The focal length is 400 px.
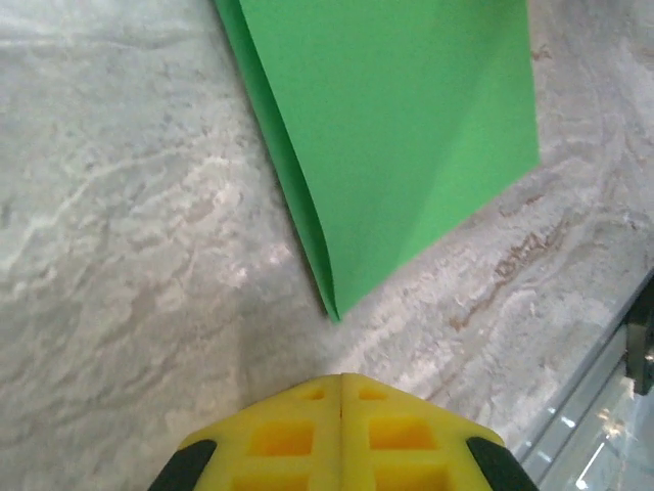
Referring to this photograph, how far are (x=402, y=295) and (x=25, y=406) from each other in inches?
3.21

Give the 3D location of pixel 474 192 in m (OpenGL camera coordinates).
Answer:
(0.042, 0.016, -0.118)

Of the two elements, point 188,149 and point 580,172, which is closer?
point 188,149

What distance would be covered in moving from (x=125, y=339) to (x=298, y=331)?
35 mm

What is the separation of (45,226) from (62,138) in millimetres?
13

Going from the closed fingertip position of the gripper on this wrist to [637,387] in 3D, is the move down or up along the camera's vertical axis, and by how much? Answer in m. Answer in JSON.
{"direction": "down", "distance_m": 0.057}

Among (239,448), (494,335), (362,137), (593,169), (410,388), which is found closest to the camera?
(239,448)

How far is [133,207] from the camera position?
6.4 centimetres

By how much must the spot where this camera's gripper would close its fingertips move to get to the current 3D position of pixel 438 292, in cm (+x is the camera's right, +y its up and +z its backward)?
(3.0, 2.2, -2.5)

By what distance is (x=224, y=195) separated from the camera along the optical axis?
0.073 metres

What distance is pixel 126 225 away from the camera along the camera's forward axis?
64 millimetres

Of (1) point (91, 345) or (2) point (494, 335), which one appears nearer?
(1) point (91, 345)

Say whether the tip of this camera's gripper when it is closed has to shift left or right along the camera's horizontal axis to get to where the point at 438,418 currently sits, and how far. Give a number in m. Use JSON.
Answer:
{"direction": "right", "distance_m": 0.017}

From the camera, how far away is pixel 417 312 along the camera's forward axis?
0.371ft

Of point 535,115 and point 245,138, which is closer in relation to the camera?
point 245,138

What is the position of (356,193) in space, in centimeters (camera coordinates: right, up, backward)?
(0.5, 1.2, -9.0)

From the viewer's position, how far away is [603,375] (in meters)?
0.227

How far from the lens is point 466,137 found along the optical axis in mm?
111

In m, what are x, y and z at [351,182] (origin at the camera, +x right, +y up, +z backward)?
(0.004, 0.014, -0.089)

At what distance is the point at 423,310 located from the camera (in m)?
0.115

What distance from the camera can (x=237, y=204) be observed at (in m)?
0.075

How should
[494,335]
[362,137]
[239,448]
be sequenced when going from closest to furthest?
[239,448], [362,137], [494,335]

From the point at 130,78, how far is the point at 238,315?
0.148 feet

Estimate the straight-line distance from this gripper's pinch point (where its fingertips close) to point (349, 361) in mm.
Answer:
10

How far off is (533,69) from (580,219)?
74mm

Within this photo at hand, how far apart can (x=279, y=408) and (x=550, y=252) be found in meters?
0.129

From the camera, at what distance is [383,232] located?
9.7 cm
